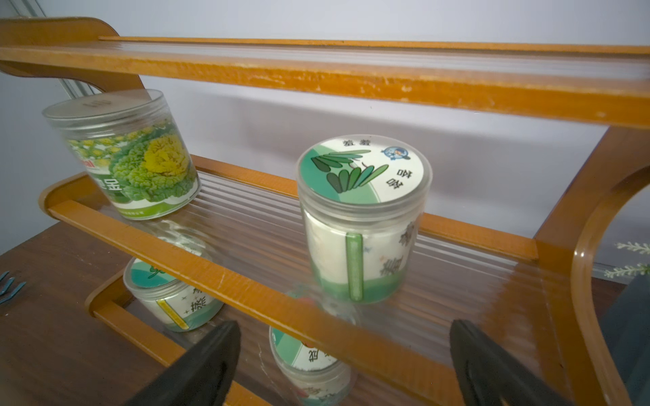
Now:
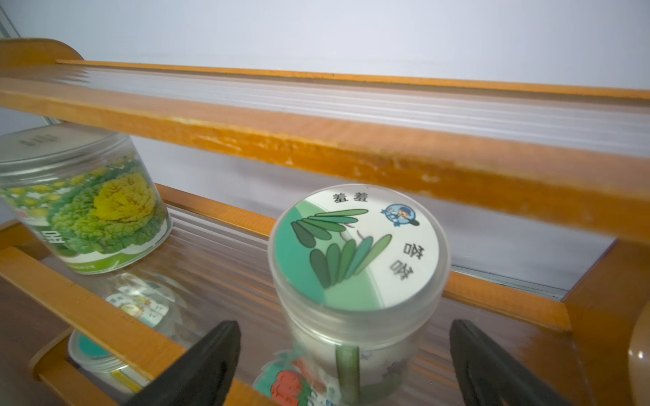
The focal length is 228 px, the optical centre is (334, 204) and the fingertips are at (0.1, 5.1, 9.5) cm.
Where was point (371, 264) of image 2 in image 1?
[372, 180]
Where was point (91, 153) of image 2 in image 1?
[140, 114]
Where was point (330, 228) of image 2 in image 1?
[341, 161]
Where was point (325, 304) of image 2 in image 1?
[339, 200]
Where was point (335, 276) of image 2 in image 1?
[345, 186]
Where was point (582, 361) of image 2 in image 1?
[543, 279]
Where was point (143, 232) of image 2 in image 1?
[180, 186]
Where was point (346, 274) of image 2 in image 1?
[353, 186]
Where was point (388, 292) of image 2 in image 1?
[384, 195]
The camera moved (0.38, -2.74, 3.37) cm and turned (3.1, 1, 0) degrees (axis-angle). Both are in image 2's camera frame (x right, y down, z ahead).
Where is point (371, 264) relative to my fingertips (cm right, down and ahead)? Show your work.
Match in image 1: (372, 180)
Lens distortion: small, but non-square pixels can throw off triangulation
Depth ~ 9.0 cm
Right of the camera ~ 1.5 cm
Down from the camera ~ 2.2 cm
Offset = (right, down, depth) - fingertips = (1.5, 2.2, 9.0) - (0.1, 5.1, 9.5) = (1.4, -2.9, -0.5) cm
Between the fingers? no
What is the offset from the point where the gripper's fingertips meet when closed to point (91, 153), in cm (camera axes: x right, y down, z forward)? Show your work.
Match in image 1: (140, 114)
Lens distortion: small
Without the rotation = (140, 114) rotated by (-3.1, -1, 0) degrees = (137, 127)
Disparity in x = 137 - 91 = 46 px
Pixels from centre = 137 - 334 = -197 px
Depth = (focal length * move right - pixels from centre * move ahead) / disparity = (228 * 0.38 - (-197) * 3.37) / 46 = (86.64 - (-663.89)) / 46 = 750.53 / 46 = 16.3 cm
Right of the camera ~ -17.4 cm
Down from the camera ~ -3.4 cm
Offset = (right, down, depth) - fingertips = (-17.4, -3.4, 16.3) - (0.1, 5.1, 9.5) = (-17.5, -8.5, 6.8) cm
Between the fingers? no
